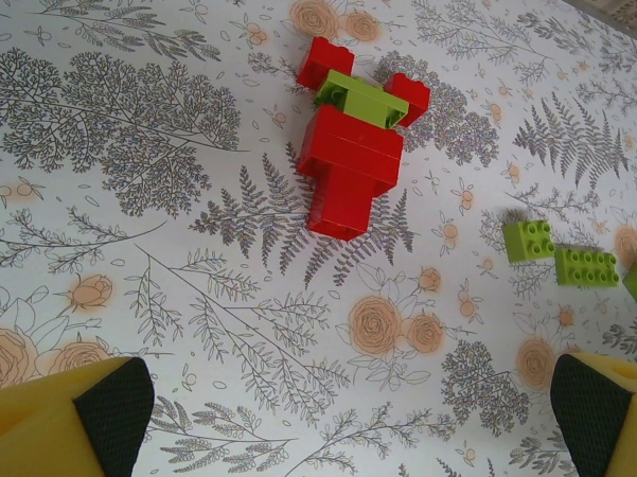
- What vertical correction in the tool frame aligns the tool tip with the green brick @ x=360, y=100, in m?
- 0.024 metres up
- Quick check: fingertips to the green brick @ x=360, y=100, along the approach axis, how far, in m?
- 0.224 metres
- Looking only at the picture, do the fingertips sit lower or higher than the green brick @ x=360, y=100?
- lower
